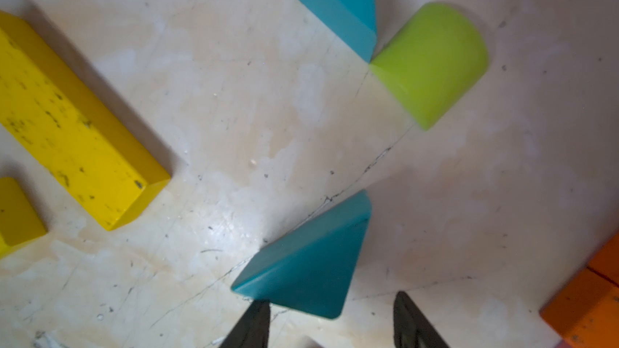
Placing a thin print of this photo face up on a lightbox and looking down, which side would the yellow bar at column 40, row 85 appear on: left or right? left
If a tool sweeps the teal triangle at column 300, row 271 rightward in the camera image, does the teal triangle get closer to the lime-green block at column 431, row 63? yes
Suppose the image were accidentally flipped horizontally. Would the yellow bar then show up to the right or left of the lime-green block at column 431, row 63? right
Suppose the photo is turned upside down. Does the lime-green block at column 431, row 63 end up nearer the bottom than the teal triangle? yes
